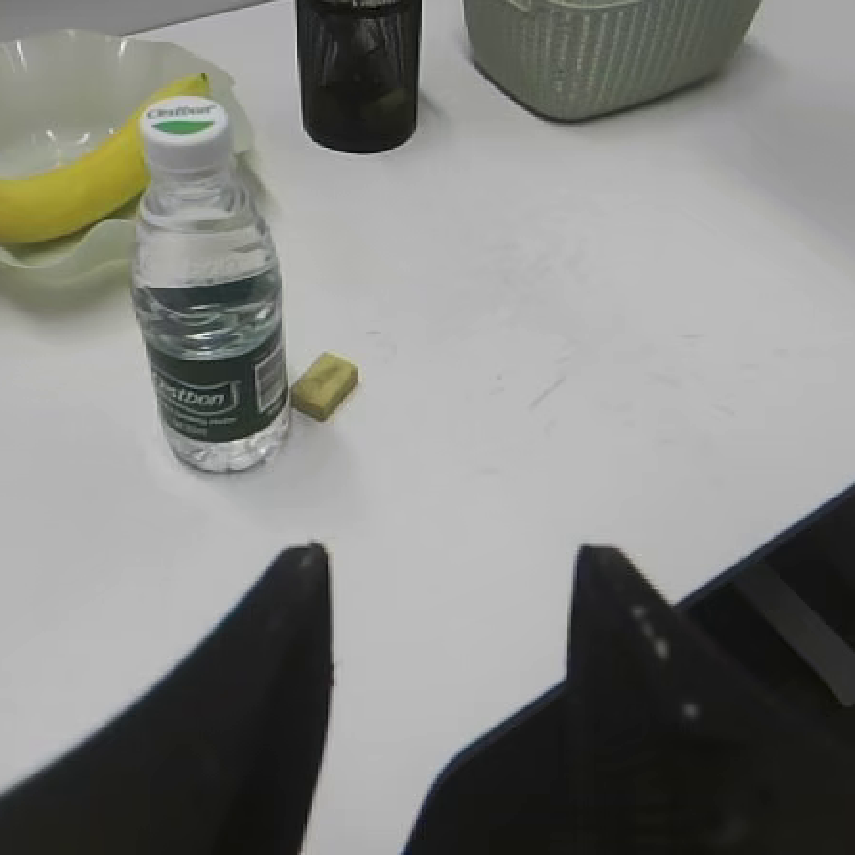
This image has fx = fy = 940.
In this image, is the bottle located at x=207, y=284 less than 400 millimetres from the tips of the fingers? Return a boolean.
true

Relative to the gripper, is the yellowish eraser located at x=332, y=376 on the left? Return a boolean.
true

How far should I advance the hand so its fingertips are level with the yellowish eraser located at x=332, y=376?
It's 32 centimetres.

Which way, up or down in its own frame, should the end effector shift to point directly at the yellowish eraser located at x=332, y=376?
It's down.

